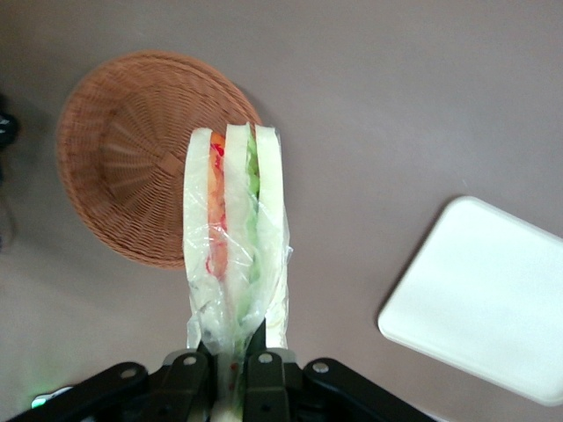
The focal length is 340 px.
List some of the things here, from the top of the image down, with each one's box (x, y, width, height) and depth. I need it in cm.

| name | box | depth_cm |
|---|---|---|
| brown wicker basket | [58, 51, 202, 218] | 48.8 |
| white cutting board | [378, 197, 185, 208] | 55.6 |

